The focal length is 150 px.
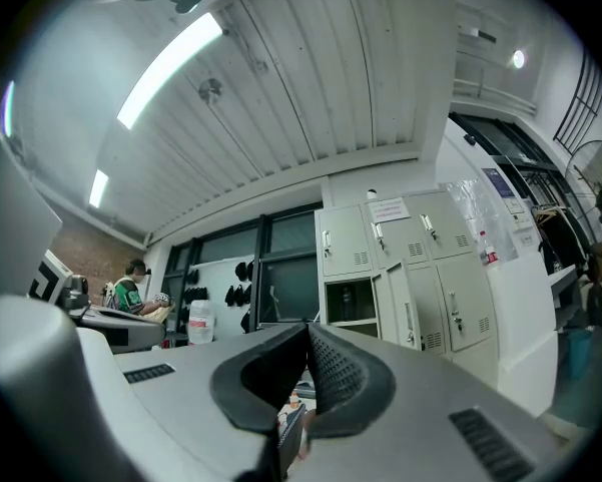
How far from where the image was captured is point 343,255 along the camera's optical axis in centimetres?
84.9

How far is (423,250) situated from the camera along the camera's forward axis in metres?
0.687

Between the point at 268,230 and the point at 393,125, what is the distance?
2.252 metres

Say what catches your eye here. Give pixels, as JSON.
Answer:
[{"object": "person", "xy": [134, 288]}]

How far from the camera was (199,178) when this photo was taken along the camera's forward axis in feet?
6.686

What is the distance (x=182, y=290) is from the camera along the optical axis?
2.436 meters

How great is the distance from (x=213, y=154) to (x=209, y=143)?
0.167 m

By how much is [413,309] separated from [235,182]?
99.92 inches

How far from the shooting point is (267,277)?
199.4cm

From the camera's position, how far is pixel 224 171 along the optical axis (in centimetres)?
199.8

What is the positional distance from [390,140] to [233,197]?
7.903ft

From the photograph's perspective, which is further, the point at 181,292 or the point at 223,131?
the point at 181,292

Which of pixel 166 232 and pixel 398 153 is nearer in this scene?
pixel 398 153

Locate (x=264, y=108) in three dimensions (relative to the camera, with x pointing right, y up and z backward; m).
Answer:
(-0.390, 1.402, -1.307)

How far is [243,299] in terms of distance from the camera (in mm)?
1891

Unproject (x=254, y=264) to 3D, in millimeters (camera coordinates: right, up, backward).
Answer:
(-620, -307, -1979)

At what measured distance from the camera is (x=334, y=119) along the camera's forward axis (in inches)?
56.62

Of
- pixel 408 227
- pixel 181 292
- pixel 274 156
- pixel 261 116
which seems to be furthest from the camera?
pixel 181 292
